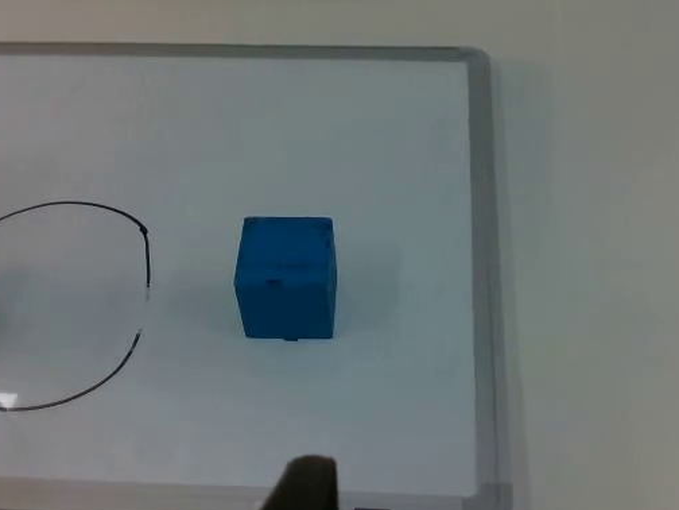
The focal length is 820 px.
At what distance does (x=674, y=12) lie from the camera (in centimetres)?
66.8

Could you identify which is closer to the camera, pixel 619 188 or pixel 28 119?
pixel 619 188

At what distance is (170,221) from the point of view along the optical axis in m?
0.54

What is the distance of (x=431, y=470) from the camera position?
403 mm

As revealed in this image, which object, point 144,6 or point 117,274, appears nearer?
point 117,274

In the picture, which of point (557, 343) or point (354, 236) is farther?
point (354, 236)

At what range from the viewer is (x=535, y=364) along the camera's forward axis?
0.45 m

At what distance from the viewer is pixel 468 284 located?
48.4cm

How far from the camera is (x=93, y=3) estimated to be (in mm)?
731

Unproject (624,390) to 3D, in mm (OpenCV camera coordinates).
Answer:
(153, 73, 434)

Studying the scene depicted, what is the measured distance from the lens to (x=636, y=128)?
57.6 centimetres

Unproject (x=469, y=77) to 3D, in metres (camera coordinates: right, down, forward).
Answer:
(0.097, -0.132, 0.618)

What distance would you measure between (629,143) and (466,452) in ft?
0.90

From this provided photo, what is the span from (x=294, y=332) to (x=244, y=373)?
3.5 centimetres

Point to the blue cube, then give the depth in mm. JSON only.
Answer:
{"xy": [288, 279], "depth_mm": 423}

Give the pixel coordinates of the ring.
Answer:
(146, 271)

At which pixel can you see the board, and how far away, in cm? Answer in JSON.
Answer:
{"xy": [480, 216], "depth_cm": 52.2}

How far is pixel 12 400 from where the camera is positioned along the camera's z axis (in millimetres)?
451

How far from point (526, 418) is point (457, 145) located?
0.22 metres
